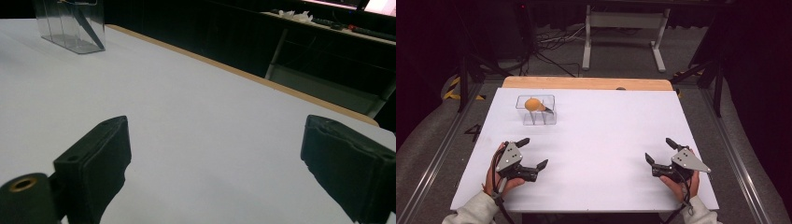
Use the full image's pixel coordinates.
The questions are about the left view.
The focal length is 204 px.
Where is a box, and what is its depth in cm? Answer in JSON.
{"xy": [70, 25], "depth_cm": 35.5}
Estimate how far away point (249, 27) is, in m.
1.539
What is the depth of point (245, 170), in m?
0.206
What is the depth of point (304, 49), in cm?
153.2
